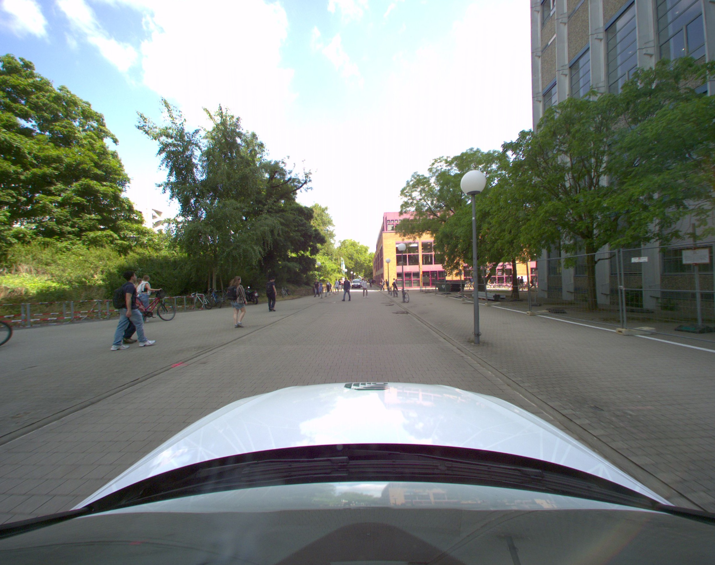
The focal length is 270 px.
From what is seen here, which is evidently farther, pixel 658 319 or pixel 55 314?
pixel 55 314

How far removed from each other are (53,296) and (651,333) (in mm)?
20930

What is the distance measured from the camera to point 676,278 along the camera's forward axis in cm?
1256

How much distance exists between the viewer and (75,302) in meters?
12.2

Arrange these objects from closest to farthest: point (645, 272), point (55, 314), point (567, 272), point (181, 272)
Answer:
point (55, 314) < point (645, 272) < point (181, 272) < point (567, 272)

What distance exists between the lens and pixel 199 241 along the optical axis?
14.2 meters

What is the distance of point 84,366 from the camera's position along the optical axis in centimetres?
502

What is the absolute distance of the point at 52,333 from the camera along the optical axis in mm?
8296

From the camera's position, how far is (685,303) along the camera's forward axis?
1223cm

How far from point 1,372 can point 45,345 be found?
2.59 metres

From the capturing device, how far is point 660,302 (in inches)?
523

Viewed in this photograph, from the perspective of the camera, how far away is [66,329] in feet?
29.3

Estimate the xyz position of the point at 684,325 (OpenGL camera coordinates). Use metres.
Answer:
(7.61, -1.05, -6.33)

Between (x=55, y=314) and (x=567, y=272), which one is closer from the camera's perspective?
(x=55, y=314)

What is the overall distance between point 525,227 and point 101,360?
11939 mm

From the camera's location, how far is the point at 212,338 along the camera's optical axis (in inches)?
291

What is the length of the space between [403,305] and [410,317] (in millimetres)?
4852

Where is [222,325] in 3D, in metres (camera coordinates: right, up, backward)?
(-5.03, -1.58, -9.61)

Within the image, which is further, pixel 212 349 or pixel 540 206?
pixel 540 206

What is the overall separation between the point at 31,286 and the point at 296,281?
743 inches

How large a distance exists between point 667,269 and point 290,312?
1879 centimetres

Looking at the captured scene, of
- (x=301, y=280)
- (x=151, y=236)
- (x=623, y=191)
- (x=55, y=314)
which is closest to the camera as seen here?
(x=623, y=191)

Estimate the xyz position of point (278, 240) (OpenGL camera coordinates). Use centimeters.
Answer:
(-691, 329, -2201)
